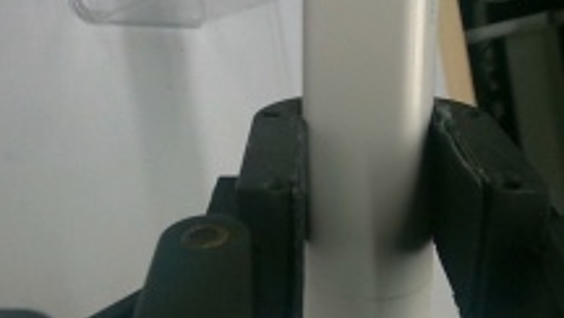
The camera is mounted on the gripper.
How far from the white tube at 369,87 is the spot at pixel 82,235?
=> 5.5 in
